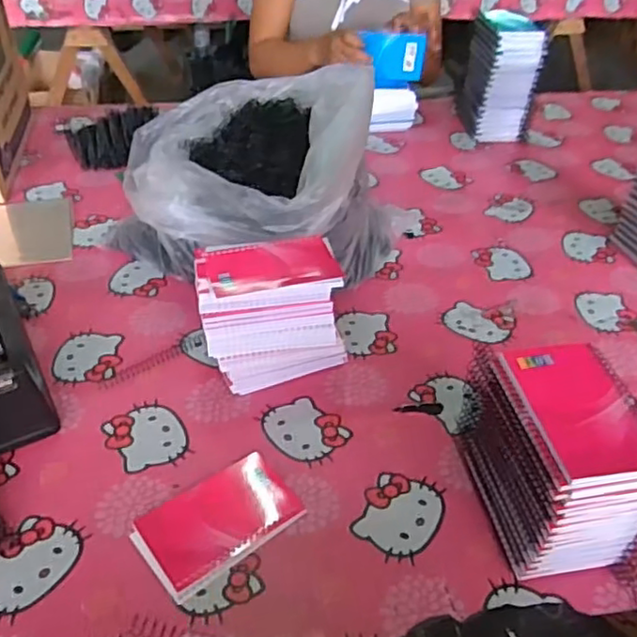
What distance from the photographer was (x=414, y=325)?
31.11 inches

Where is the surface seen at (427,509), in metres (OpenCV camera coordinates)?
(0.099, 0.175, 0.584)

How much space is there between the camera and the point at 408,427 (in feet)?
2.16

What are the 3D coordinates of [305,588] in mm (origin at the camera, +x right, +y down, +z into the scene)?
(-10, 222, 524)

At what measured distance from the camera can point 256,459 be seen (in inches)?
24.25

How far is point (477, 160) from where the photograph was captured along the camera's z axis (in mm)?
1166

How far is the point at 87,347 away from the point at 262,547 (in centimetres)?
33.1

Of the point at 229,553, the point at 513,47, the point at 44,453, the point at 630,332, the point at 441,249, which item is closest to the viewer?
the point at 229,553

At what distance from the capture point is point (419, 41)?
3.886ft

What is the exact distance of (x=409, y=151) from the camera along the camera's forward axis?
1.18 metres

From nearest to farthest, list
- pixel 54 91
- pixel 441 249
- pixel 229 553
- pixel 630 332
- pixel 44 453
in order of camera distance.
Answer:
pixel 229 553
pixel 44 453
pixel 630 332
pixel 441 249
pixel 54 91

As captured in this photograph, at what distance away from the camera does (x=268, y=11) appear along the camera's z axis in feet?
4.52

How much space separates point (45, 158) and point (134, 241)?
39.0cm

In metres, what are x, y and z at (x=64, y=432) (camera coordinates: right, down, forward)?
(-0.255, 0.114, 0.639)

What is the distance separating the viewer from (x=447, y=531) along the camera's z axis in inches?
22.36

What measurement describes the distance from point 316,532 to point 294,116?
20.28 inches

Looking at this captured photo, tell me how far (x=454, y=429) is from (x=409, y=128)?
30.93 inches

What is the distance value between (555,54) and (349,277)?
2207mm

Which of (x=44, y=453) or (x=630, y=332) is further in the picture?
(x=630, y=332)

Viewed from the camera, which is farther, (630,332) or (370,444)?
(630,332)

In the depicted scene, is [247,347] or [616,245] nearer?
[247,347]

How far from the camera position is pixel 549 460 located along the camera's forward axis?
1.532 feet

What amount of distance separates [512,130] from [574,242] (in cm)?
34.3
